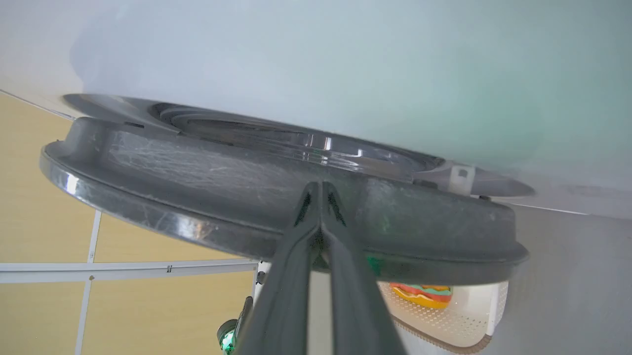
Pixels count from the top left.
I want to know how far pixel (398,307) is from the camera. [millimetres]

583 millimetres

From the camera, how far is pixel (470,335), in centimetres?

45.0 centimetres

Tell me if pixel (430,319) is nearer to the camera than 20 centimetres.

No

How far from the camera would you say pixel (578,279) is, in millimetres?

416 millimetres

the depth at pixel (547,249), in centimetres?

45.8 centimetres

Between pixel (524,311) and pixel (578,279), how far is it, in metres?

0.117 metres

